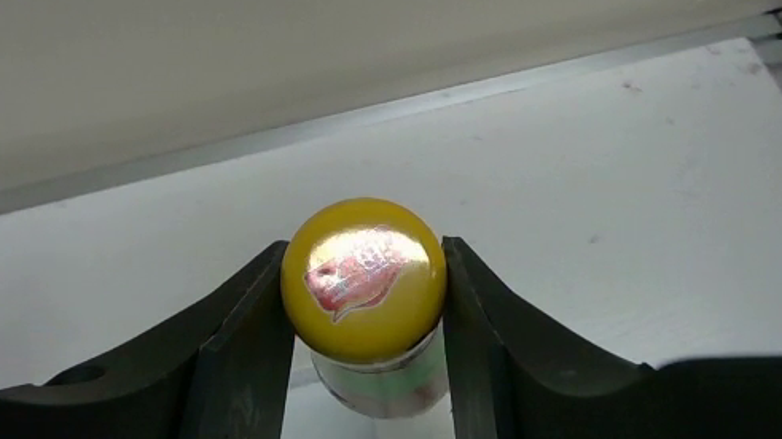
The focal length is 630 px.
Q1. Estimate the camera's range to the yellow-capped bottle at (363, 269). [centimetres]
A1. Roughly 11.6 centimetres.

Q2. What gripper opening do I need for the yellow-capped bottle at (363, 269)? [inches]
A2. Roughly 1.1 inches.

